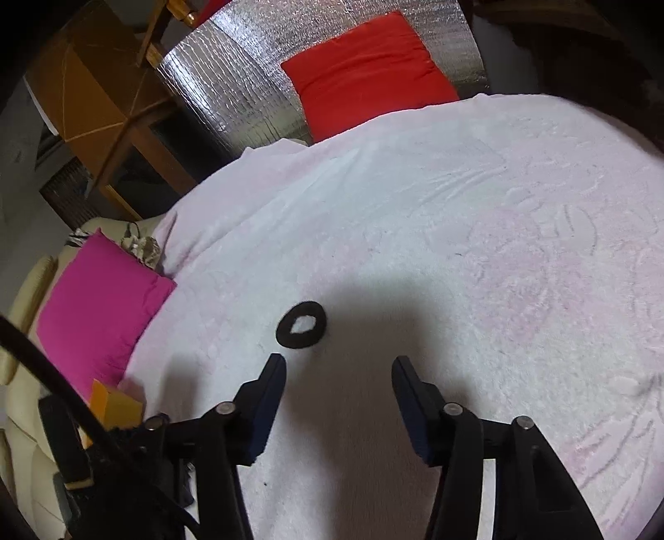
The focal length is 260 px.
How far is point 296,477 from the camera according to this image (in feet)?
0.455

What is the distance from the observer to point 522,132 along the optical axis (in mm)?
223

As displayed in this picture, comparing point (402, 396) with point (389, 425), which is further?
point (389, 425)

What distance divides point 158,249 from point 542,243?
28.10 inches

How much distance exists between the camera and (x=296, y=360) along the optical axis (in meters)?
0.198

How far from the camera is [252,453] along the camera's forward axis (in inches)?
2.60

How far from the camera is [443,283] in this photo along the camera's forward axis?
0.559 feet

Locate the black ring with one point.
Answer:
(301, 324)

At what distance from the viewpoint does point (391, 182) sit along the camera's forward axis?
274mm

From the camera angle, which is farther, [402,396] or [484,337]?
[484,337]

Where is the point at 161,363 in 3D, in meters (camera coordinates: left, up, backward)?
(0.266, -0.108, -0.311)

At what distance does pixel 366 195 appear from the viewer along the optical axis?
28.0 centimetres

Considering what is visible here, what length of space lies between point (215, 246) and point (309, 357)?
0.372 meters

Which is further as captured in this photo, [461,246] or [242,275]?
[242,275]

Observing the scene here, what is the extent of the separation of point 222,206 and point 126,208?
0.724 m

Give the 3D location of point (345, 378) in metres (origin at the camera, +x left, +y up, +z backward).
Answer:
(-0.006, -0.059, -0.168)

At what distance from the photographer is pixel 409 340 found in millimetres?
160

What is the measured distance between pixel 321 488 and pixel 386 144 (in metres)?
0.430
